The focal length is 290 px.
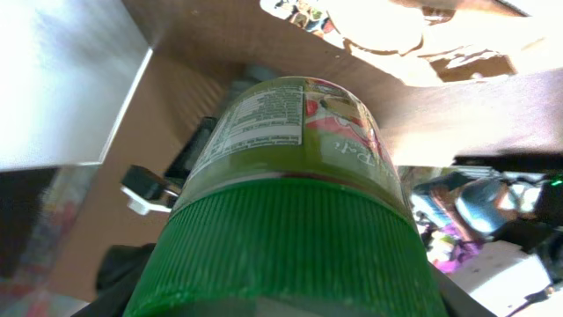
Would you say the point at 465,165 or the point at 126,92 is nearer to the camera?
the point at 465,165

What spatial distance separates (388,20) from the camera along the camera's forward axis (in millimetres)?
261

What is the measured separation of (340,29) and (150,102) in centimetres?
70.5

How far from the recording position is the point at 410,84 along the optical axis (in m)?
0.35

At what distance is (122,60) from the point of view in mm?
699

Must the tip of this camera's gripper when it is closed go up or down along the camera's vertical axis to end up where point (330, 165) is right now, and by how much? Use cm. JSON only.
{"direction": "up", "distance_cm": 3.3}

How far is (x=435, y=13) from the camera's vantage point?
0.710ft

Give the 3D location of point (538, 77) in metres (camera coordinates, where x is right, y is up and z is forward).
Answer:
(0.257, 0.079, 0.280)

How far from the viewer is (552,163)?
422 mm

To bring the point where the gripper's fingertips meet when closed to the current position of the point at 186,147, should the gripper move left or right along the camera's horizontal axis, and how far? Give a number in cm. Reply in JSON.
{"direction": "left", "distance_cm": 9.6}

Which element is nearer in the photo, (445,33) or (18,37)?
(445,33)

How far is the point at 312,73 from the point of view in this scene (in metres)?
0.50

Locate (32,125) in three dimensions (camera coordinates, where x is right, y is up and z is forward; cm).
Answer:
(-44.5, 5.8, 51.2)

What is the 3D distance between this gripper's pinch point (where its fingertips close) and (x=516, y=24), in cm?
26.0

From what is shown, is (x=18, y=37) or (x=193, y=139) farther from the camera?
(x=18, y=37)

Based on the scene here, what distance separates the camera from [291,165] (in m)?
0.07

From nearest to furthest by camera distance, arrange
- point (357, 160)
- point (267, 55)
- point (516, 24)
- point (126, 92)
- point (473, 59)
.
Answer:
point (357, 160) < point (516, 24) < point (473, 59) < point (267, 55) < point (126, 92)

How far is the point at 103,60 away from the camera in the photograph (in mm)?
618

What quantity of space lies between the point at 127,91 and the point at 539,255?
94.9 cm

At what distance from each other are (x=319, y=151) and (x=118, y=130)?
0.94 metres

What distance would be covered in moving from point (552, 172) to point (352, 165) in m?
0.52

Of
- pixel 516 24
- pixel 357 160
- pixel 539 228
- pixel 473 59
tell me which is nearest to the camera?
pixel 357 160

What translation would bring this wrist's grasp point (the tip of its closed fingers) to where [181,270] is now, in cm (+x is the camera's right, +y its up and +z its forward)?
(-1.8, 1.4, -4.3)

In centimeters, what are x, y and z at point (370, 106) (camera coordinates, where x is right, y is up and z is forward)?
(17.1, 9.6, 53.1)

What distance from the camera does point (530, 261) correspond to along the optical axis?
369 millimetres

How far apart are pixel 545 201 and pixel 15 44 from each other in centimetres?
78.3

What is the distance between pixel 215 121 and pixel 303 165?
25.1 centimetres
